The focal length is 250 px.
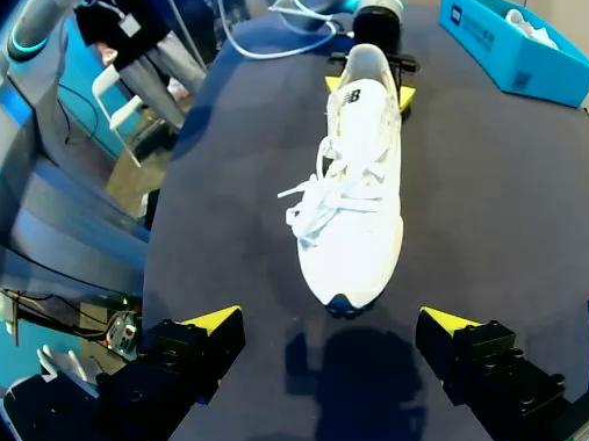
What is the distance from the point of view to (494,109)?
0.284 metres

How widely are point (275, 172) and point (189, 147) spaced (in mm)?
194

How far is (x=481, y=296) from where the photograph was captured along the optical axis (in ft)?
0.647

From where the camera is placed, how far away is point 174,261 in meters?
0.312

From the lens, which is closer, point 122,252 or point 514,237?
point 514,237

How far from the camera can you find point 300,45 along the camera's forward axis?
476 millimetres

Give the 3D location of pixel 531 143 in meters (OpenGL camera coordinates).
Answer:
(0.380, 0.133, -0.242)

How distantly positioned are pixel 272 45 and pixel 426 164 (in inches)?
19.69

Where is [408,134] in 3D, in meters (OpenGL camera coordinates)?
(0.156, 0.123, -0.301)

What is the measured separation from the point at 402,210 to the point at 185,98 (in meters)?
2.187

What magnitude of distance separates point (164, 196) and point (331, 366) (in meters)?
0.351

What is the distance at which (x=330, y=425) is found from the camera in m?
0.187

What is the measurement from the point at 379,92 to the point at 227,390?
0.369 meters

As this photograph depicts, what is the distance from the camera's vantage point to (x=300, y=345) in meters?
0.232

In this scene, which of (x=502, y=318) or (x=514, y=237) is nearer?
(x=502, y=318)

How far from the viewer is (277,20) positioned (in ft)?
2.000

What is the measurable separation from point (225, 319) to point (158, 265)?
279 mm

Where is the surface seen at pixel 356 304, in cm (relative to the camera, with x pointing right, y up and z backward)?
(4.8, -6.8, -18.5)

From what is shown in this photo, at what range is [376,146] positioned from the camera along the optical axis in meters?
0.202

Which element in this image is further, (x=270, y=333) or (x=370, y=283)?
(x=270, y=333)

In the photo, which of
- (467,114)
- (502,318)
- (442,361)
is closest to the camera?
(442,361)

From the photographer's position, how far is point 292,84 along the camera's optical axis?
0.407 m

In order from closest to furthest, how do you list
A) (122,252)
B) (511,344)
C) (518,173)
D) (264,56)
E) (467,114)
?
1. (511,344)
2. (518,173)
3. (467,114)
4. (264,56)
5. (122,252)
